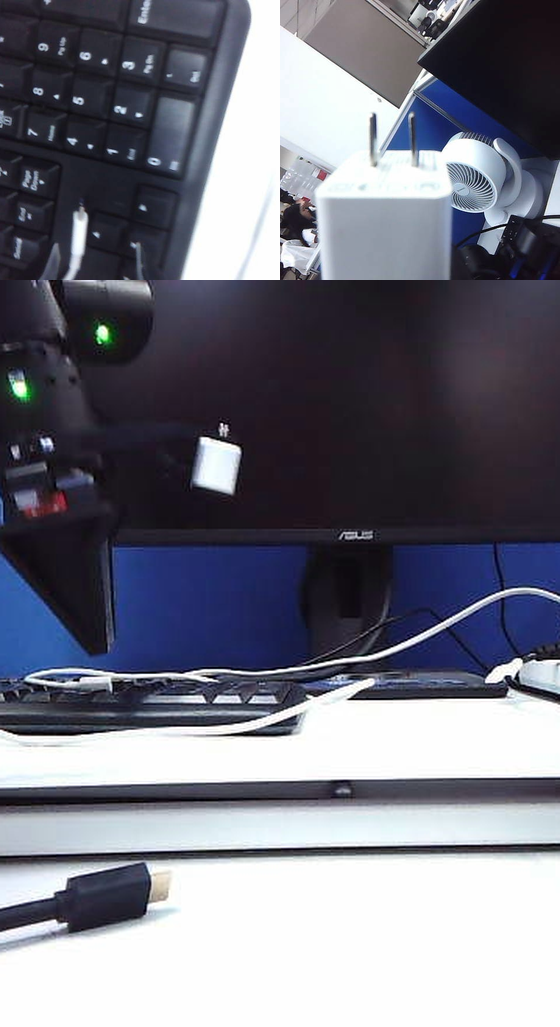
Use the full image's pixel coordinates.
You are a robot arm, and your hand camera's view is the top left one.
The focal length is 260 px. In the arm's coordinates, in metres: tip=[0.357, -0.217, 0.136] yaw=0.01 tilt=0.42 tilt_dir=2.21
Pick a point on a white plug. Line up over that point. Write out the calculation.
White plug: at (78, 230)
Going straight down, the gripper lands at: (118, 212)
Error right in the picture ≈ -0.015 m
Error up in the picture ≈ -0.007 m
Picture right, in the arm's axes = (cos(yaw), sin(yaw)) = (cos(0.01), sin(0.01)) = (1.000, 0.010)
Picture up, in the arm's axes = (-sin(yaw), cos(yaw)) = (-0.010, 1.000)
Move = error right × picture right + error up × picture up = -0.015 × (1.000, 0.010) + (-0.007) × (-0.010, 1.000) = (-0.015, -0.007) m
New position = tip + move = (0.357, -0.217) + (-0.015, -0.007) = (0.342, -0.224) m
Distance to move = √((-0.015)² + (-0.007)²) = 0.017 m
Lined up to begin with (within 0.02 m)? 0.017 < 0.02, so yes
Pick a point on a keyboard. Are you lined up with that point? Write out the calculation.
Keyboard: at (106, 87)
Going straight down, the gripper lands at: (118, 212)
Error right in the picture ≈ -0.005 m
Error up in the picture ≈ 0.056 m
Picture right, in the arm's axes = (cos(yaw), sin(yaw)) = (cos(0.01), sin(0.01)) = (1.000, 0.010)
Picture up, in the arm's axes = (-sin(yaw), cos(yaw)) = (-0.010, 1.000)
Move = error right × picture right + error up × picture up = -0.005 × (1.000, 0.010) + 0.056 × (-0.010, 1.000) = (-0.006, 0.056) m
New position = tip + move = (0.357, -0.217) + (-0.006, 0.056) = (0.351, -0.161) m
Distance to move = √((-0.006)² + 0.056²) = 0.056 m
Lined up (within 0.02 m)? 0.056 ≥ 0.02, so no
